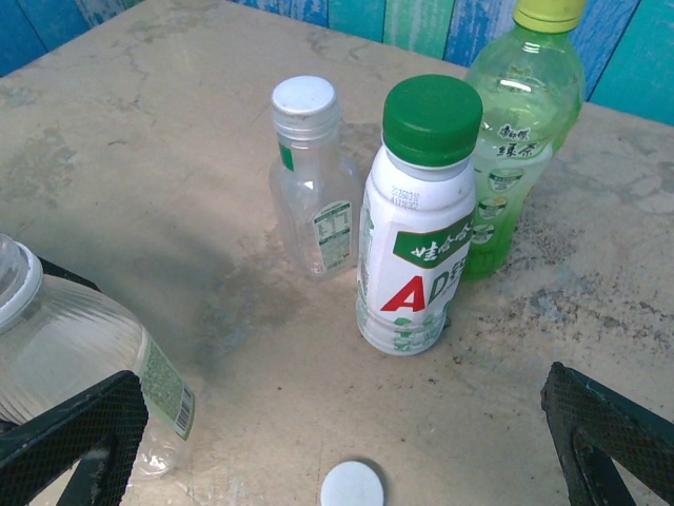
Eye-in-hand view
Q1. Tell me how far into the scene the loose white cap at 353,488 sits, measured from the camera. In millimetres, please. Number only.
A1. 254

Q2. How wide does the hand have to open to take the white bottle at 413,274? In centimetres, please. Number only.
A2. 5.5

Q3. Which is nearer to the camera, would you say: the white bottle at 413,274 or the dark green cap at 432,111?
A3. dark green cap

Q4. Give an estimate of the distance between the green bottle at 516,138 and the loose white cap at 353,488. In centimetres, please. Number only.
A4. 22.7

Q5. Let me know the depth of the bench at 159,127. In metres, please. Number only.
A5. 0.489

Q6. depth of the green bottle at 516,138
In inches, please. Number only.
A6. 8.7

